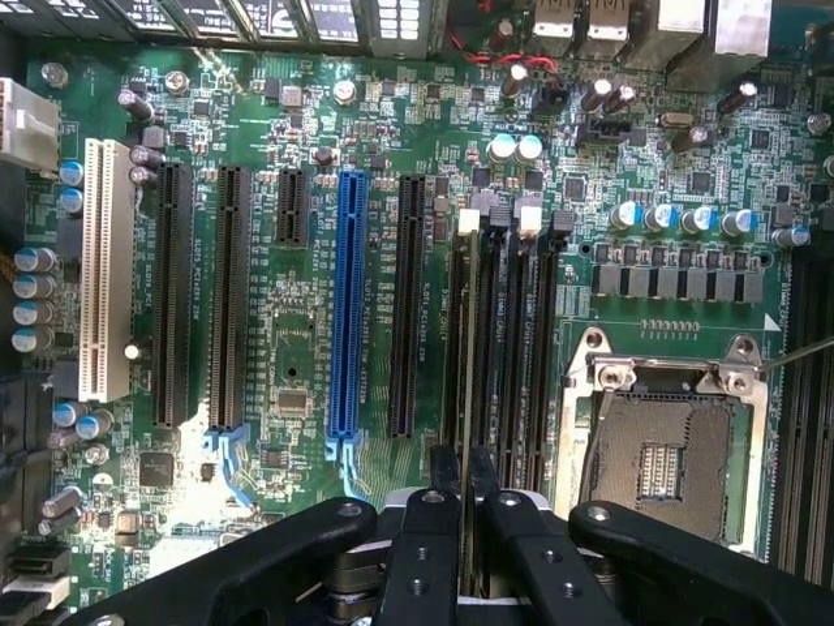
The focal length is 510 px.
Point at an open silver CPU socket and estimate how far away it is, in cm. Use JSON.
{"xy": [665, 450], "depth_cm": 18.5}
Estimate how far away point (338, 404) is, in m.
0.174
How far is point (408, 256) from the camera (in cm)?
17.4
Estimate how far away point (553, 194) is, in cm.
18.2
